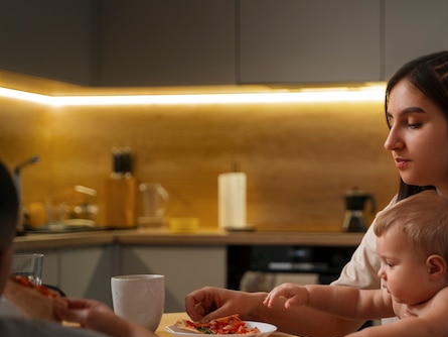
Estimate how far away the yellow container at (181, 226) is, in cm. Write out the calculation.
Opposite edges: (168, 225), (199, 225)
Physical size: about 15.0 cm
Size in the image = 199 - 168 = 31 px
Focal length: about 840 px
Distance from the camera = focal length * physical size / size in the image = 840 * 15.0 / 31 = 406.5 cm
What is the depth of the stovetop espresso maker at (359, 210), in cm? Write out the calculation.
Opposite edges: (357, 188), (357, 232)
Physical size: about 21.2 cm
Size in the image = 232 - 188 = 44 px
Distance from the camera = focal length * physical size / size in the image = 840 * 21.2 / 44 = 404.7 cm
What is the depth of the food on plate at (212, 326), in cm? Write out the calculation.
Opposite edges: (181, 330), (256, 327)
Physical size: about 14.2 cm
Size in the image = sqrt((256 - 181)^2 + (330 - 327)^2) = 75 px
Distance from the camera = focal length * physical size / size in the image = 840 * 14.2 / 75 = 159.0 cm
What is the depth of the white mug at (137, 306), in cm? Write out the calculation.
Opposite edges: (152, 274), (152, 331)
Physical size: about 10.7 cm
Size in the image = 331 - 274 = 57 px
Distance from the camera = focal length * physical size / size in the image = 840 * 10.7 / 57 = 157.7 cm
